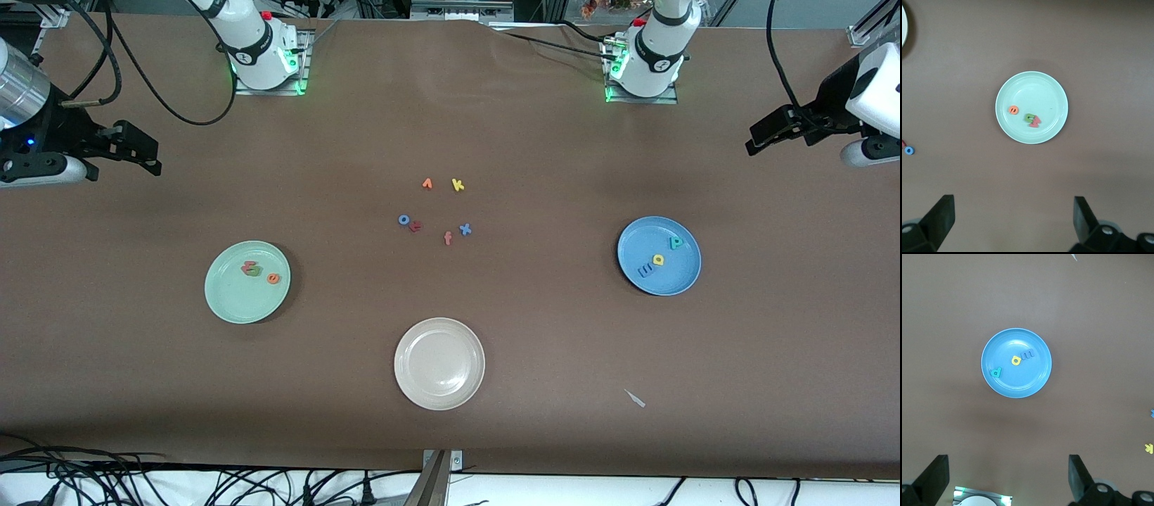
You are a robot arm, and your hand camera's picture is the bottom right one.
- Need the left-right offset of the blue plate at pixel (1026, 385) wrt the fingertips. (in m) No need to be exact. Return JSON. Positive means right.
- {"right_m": 0.02}
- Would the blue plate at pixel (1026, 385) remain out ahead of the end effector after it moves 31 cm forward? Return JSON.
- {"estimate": true}
